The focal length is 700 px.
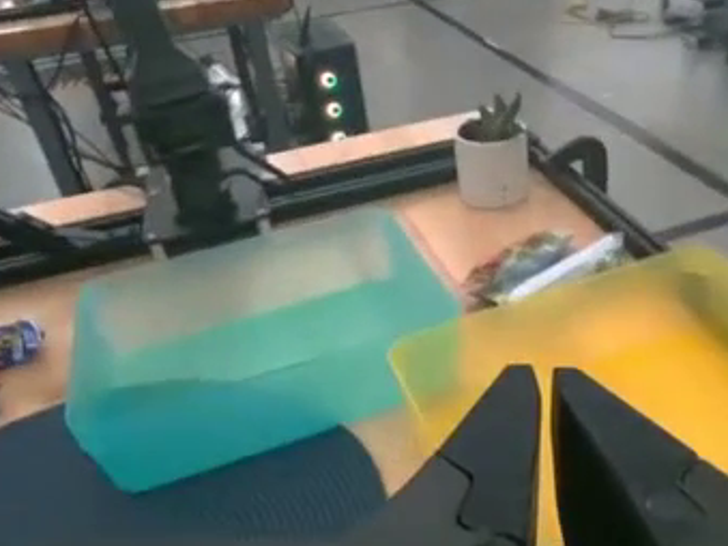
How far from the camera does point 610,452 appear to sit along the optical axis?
73 mm

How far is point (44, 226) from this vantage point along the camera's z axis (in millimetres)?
732

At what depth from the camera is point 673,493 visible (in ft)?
0.204

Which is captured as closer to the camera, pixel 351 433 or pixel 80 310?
pixel 351 433

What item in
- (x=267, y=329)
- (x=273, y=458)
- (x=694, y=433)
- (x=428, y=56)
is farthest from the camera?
(x=428, y=56)

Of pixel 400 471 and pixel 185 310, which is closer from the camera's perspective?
pixel 400 471

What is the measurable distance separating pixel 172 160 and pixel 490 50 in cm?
368.4

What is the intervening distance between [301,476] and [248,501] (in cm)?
3.6

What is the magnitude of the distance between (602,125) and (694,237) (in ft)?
3.322

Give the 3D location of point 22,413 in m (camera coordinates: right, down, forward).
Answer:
(-0.255, 0.107, 0.567)

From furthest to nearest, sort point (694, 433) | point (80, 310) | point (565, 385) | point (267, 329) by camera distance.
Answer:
point (267, 329)
point (80, 310)
point (694, 433)
point (565, 385)

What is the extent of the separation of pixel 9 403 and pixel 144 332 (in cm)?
11.0

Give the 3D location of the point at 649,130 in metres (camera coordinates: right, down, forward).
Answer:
(1.238, -0.621, 2.854)

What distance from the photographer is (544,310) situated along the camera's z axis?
0.480 meters

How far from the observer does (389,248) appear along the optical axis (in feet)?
2.024

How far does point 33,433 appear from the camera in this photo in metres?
0.541

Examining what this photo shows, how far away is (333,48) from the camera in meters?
2.763

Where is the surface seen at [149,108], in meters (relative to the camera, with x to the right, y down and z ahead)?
(-0.196, -0.153, 0.687)

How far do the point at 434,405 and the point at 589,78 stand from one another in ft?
11.075

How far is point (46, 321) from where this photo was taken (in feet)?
2.212

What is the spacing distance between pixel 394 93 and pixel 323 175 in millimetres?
2951

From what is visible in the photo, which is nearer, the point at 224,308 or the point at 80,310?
the point at 80,310

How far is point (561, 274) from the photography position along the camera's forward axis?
0.565 m
